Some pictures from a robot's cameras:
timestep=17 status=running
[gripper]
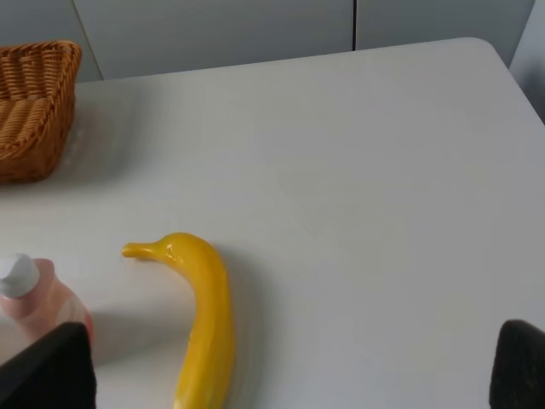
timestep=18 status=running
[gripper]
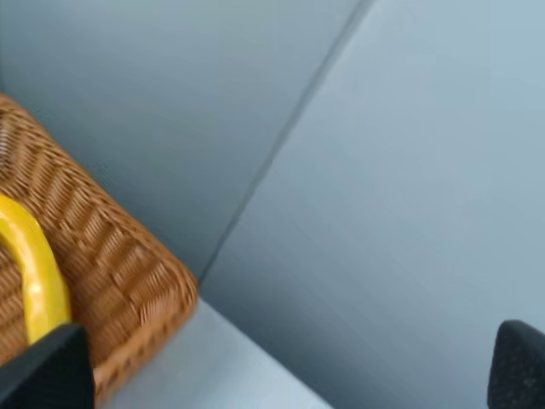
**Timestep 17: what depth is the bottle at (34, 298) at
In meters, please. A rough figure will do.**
0.35 metres

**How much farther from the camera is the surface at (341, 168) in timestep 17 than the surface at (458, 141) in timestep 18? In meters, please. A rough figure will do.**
0.13 metres

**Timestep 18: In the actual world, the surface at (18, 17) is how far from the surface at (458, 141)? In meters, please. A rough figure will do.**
0.51 metres

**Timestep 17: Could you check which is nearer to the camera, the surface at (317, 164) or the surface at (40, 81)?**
the surface at (317, 164)

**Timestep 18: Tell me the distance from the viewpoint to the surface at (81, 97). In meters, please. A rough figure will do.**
0.61 metres

